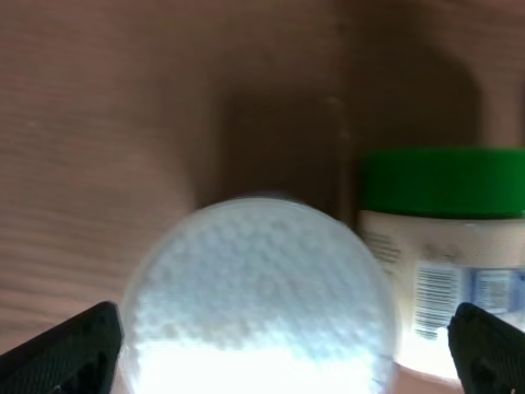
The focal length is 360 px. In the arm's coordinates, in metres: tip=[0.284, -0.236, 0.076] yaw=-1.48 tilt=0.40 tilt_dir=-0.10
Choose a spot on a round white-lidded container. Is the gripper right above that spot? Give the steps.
Round white-lidded container: pixel (259, 310)
Spot straight below the gripper: (279, 323)
Gap right in the picture: about -0.006 m
Gap up in the picture: about 0.004 m
Picture right, in the arm's axes = (cos(yaw), sin(yaw)) = (cos(-1.48), sin(-1.48)) = (0.091, -0.996)
Picture up, in the arm's axes = (-sin(yaw), cos(yaw)) = (0.996, 0.091)
Move = gap right * picture right + gap up * picture up = -0.006 * (0.091, -0.996) + 0.004 * (0.996, 0.091) = (0.003, 0.006) m
New position = tip + move = (0.284, -0.236) + (0.003, 0.006) = (0.287, -0.230) m
Length of the move = sqrt(0.003^2 + 0.006^2) = 0.007 m
Lined up (within 0.02 m)? 0.007 < 0.02, so yes
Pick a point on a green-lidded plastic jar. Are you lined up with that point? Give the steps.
Green-lidded plastic jar: pixel (448, 231)
Spot straight below the gripper: (279, 323)
Gap right in the picture: about 0.058 m
Gap up in the picture: about 0.022 m
Picture right, in the arm's axes = (cos(yaw), sin(yaw)) = (cos(-1.48), sin(-1.48)) = (0.091, -0.996)
Picture up, in the arm's axes = (-sin(yaw), cos(yaw)) = (0.996, 0.091)
Move = gap right * picture right + gap up * picture up = 0.058 * (0.091, -0.996) + 0.022 * (0.996, 0.091) = (0.027, -0.056) m
New position = tip + move = (0.284, -0.236) + (0.027, -0.056) = (0.311, -0.292) m
Length of the move = sqrt(0.027^2 + (-0.056)^2) = 0.062 m
Lined up (within 0.02 m)? 0.062 >= 0.02, so no
